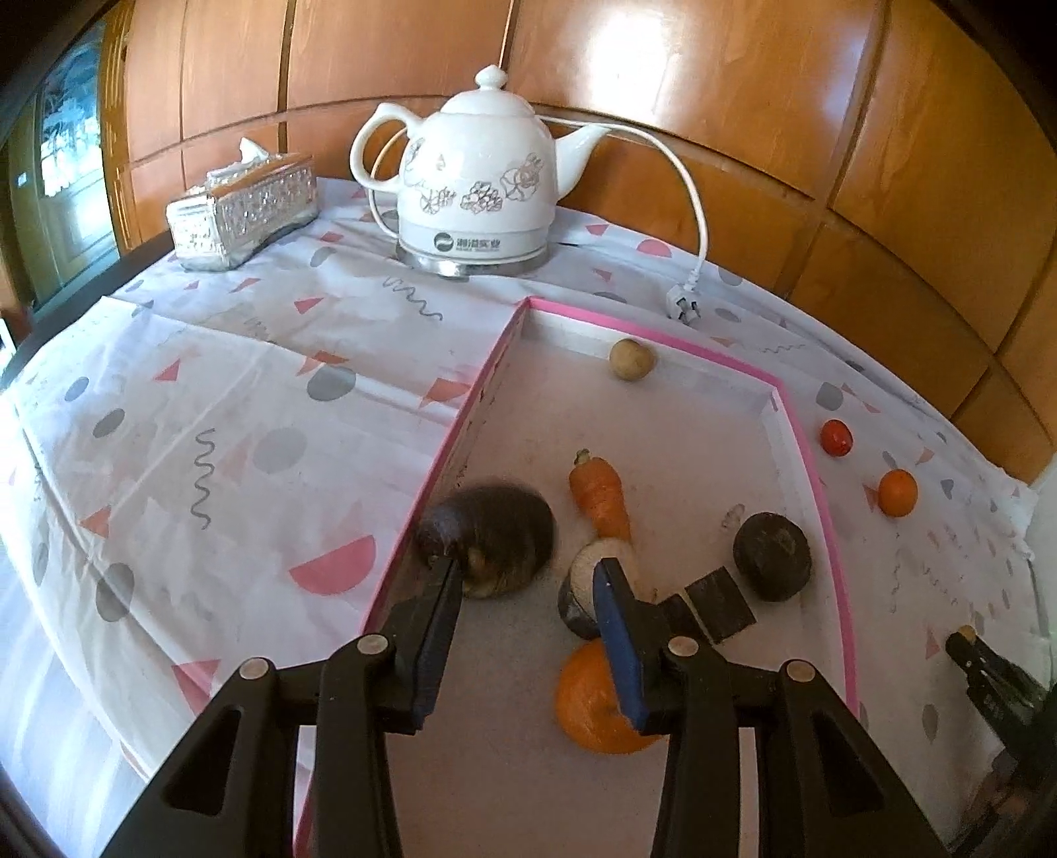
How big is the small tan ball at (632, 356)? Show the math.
Physical size ≈ 2.6 cm
Edge pixels: (623, 381), (638, 342)
Size in pixels = √((638 - 623)² + (381 - 342)²) = 42 px
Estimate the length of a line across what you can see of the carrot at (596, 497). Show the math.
Physical size ≈ 2.1 cm
Edge pixels: (575, 503), (623, 492)
Size in pixels = √((623 - 575)² + (503 - 492)²) = 49 px
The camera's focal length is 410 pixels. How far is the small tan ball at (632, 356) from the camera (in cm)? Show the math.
Distance from the camera = focal length × physical size / size in pixels = 410 × 2.6 / 42 = 25.4 cm
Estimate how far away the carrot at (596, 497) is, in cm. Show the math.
Distance from the camera = focal length × physical size / size in pixels = 410 × 2.1 / 49 = 17.6 cm
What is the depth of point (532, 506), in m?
0.15
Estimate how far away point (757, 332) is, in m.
0.35
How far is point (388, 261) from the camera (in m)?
0.33
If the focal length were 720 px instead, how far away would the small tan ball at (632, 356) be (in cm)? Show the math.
Distance from the camera = focal length × physical size / size in pixels = 720 × 2.6 / 42 = 44.6 cm
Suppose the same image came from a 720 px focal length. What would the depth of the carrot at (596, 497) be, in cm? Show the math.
Distance from the camera = focal length × physical size / size in pixels = 720 × 2.1 / 49 = 30.9 cm
